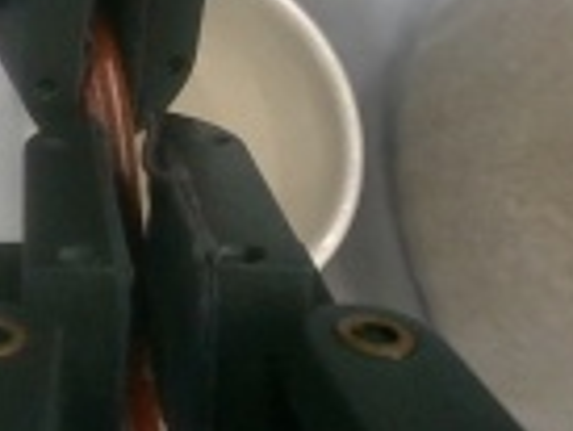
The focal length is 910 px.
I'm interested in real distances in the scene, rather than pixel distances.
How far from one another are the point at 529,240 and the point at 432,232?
0.101 feet

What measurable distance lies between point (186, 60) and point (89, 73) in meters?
0.012

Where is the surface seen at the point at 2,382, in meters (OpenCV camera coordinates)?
(-0.020, 0.012, 0.064)

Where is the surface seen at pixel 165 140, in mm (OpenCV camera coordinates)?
(-13, -8, 99)

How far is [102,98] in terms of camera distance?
10.8 centimetres

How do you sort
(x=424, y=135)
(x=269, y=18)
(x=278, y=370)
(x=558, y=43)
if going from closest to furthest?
1. (x=278, y=370)
2. (x=269, y=18)
3. (x=558, y=43)
4. (x=424, y=135)

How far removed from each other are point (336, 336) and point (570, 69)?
0.441 feet

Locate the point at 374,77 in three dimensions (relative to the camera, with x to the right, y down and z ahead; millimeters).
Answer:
(23, -39, 269)

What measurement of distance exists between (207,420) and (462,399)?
0.021m

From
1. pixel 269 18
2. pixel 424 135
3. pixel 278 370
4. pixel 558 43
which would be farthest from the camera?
pixel 424 135

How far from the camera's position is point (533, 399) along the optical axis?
0.222m

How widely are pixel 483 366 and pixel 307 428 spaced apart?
16.4 cm

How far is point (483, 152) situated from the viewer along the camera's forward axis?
0.700 ft

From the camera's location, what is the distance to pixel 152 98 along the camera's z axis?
10.9 centimetres

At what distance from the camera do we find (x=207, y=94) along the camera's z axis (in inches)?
7.08

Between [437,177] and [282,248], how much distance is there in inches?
6.07

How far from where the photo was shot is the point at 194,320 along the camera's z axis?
0.078 meters

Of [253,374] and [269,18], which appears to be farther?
[269,18]

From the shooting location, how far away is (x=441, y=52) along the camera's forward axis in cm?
23.6

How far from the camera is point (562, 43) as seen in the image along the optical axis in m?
0.197

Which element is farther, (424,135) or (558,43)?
(424,135)

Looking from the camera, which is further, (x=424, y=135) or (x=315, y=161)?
(x=424, y=135)

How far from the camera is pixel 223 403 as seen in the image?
7.8 centimetres
